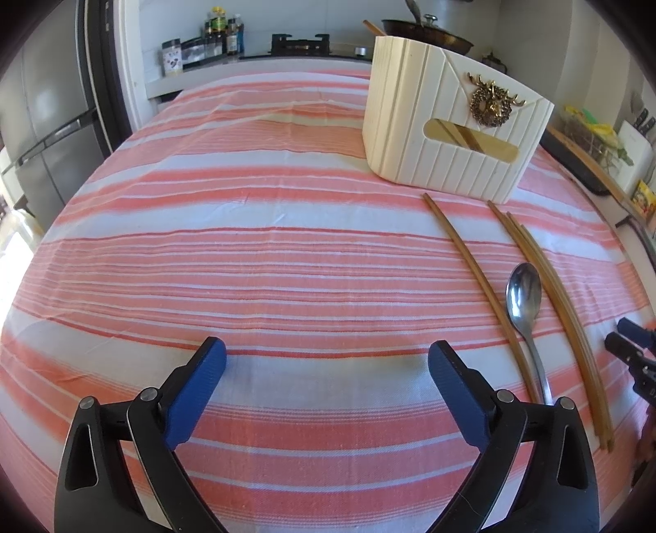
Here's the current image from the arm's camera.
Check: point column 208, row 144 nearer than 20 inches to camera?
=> yes
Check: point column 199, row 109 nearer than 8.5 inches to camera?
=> no
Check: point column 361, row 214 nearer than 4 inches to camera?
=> no
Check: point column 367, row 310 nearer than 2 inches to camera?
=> no
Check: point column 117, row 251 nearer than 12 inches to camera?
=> yes
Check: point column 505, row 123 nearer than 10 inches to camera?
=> yes
